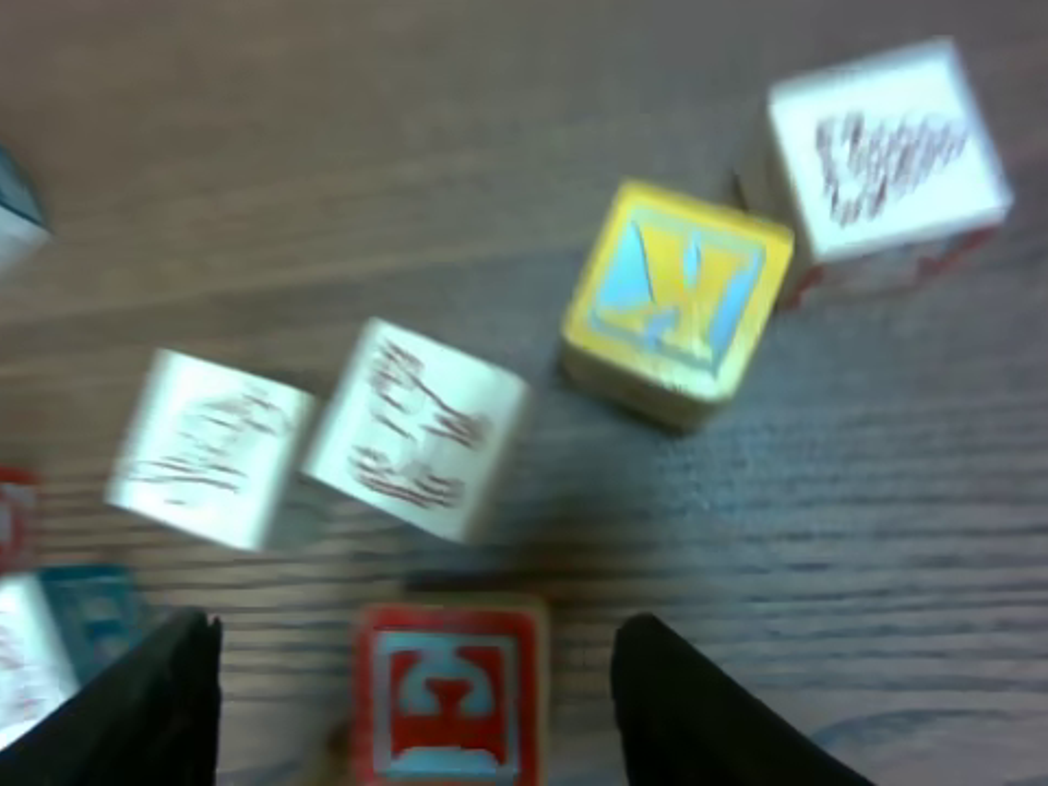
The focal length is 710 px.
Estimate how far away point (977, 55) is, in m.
0.143
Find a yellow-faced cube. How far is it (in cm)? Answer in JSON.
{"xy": [680, 300], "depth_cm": 11.5}
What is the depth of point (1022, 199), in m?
0.136
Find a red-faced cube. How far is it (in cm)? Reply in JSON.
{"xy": [448, 697], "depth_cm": 11.1}
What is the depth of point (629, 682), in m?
0.090
